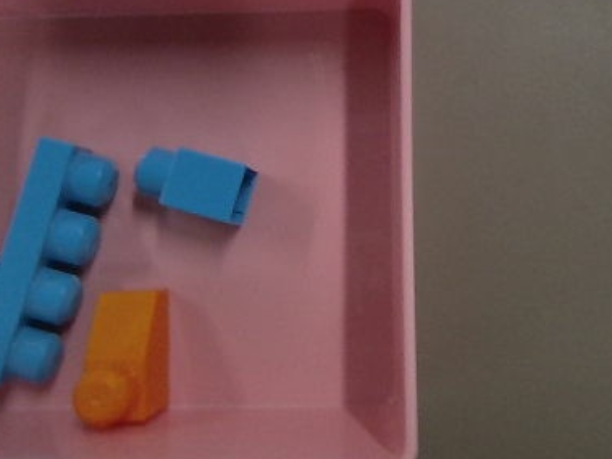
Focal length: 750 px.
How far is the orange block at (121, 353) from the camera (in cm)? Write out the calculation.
True size ~ 6.5 cm
Edge pixels: (121, 291), (121, 422)
Apparent size = 422 - 291 = 131 px
Distance = focal length * true size / apparent size = 750 * 6.5 / 131 = 37.2 cm
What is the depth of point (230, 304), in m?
0.406
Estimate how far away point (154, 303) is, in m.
0.389
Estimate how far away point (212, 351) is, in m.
0.404
